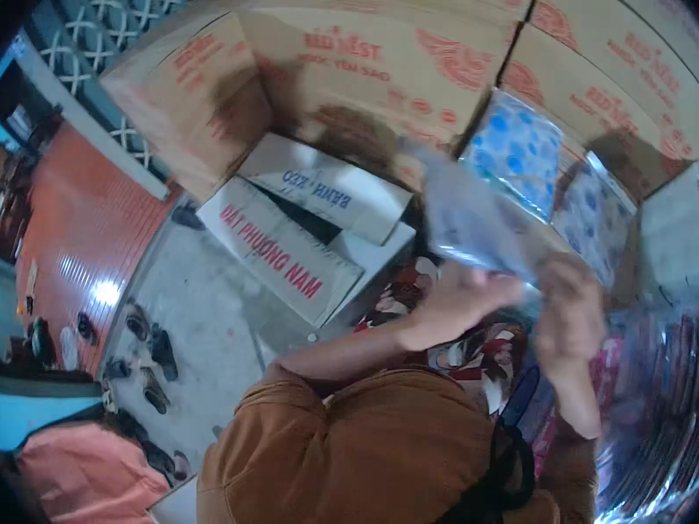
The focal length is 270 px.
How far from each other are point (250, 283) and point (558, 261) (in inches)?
43.01

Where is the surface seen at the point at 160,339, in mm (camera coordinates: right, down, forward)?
(-908, 372, 1011)

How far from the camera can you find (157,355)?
0.970m

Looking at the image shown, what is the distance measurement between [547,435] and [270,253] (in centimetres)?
67.2

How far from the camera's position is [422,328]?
8.75 inches

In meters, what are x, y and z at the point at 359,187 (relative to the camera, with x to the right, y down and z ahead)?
(0.025, -0.193, 0.675)

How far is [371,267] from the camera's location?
0.607 m

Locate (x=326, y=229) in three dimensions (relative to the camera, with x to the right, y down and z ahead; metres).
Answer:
(-0.058, -0.080, 0.664)

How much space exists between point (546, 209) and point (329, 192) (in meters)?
0.513

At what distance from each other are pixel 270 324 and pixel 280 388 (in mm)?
839

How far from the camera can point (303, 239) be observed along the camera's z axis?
0.655 metres

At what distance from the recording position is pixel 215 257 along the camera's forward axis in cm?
114.2

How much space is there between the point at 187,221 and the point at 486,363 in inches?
55.39

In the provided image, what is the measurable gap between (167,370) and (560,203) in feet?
5.014

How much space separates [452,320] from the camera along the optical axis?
0.200m

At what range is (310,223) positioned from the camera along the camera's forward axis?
66.9 centimetres

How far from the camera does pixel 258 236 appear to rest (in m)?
0.655

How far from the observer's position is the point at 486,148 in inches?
16.46
